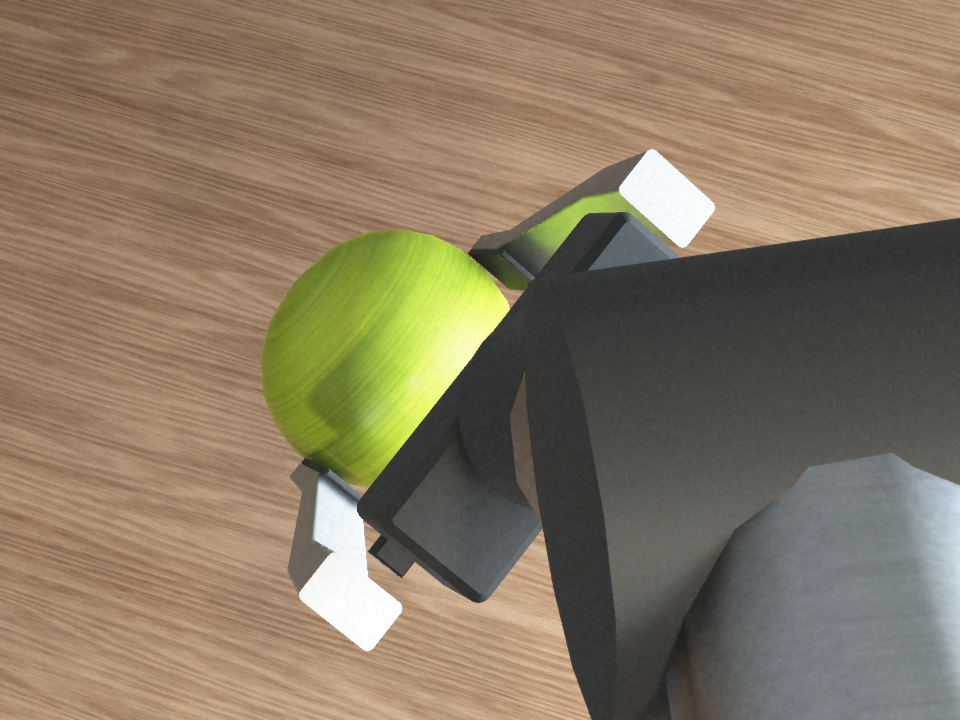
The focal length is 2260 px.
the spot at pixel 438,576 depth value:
0.477 meters
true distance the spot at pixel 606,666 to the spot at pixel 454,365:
0.239 meters
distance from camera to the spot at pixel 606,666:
0.332 meters
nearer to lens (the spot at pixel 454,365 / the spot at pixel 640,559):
the spot at pixel 640,559
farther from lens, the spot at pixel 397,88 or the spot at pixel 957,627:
the spot at pixel 397,88
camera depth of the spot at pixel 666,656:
0.322 meters
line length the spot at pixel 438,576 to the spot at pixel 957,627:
0.194 meters
